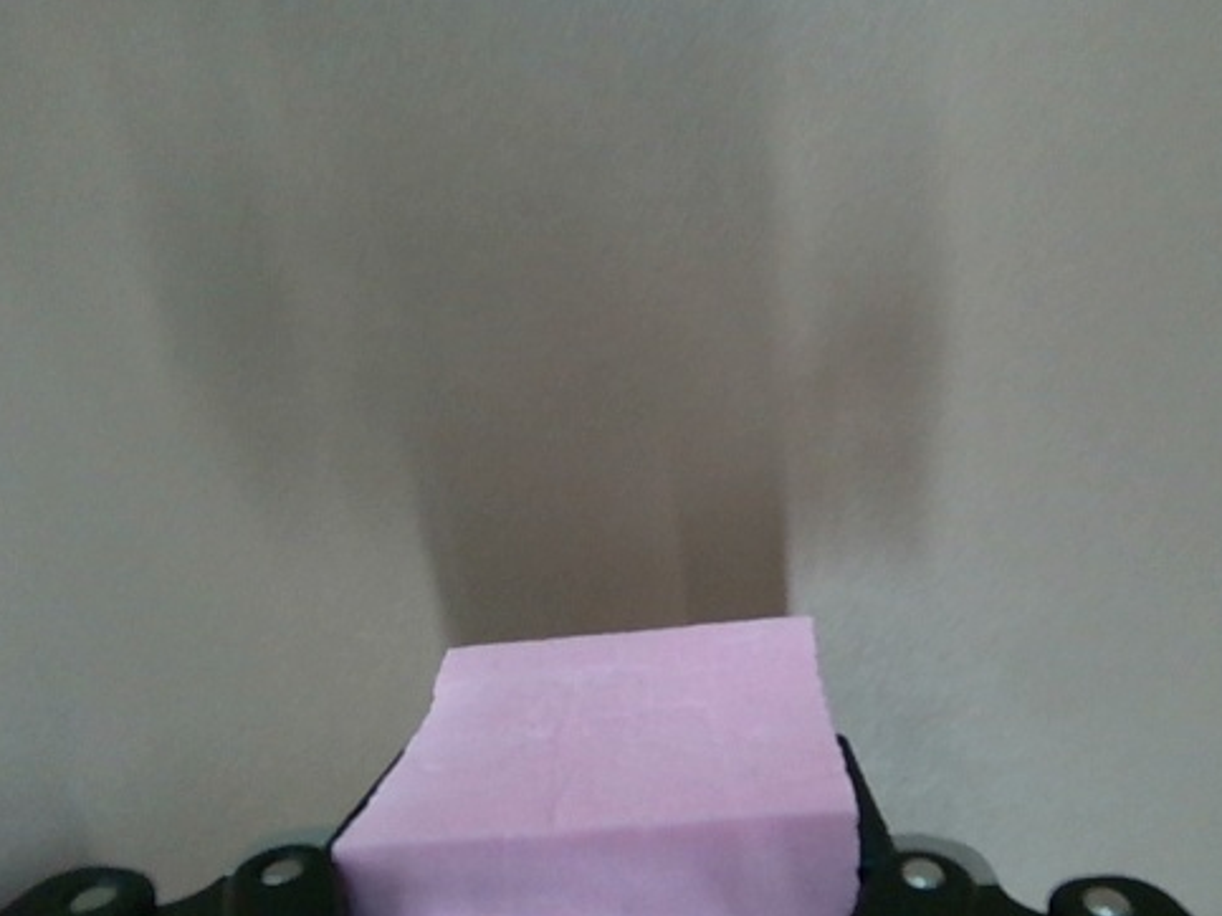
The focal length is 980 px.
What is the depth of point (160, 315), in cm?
18.7
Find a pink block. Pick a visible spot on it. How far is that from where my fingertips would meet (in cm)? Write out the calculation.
Where the fingertips would meet: at (629, 814), depth ≈ 16.4 cm
Pink block: at (608, 843), depth ≈ 11.2 cm
Forward = object depth - fingertip depth = 11.2 - 16.4 = -5.2 cm
Right of the fingertips ≈ 0.1 cm
Down from the fingertips ≈ -1.6 cm
Straight-line distance = √(forward² + right² + down²) = √((-5.2)² + 0.1² + (-1.6)²) = 5.4 cm
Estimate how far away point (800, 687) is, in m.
0.143
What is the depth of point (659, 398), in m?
0.186
